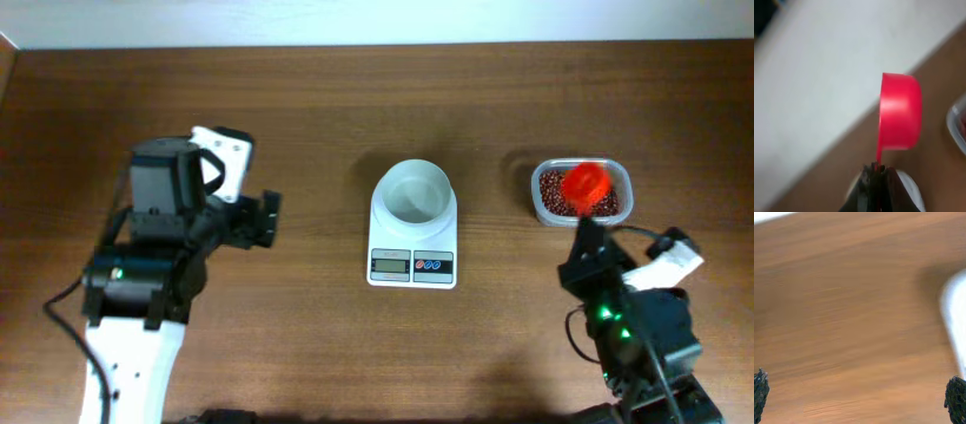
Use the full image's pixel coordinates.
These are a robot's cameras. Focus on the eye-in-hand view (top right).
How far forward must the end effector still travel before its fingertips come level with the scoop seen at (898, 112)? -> 1.5 centimeters.
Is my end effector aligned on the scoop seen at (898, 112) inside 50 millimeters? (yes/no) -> Yes.
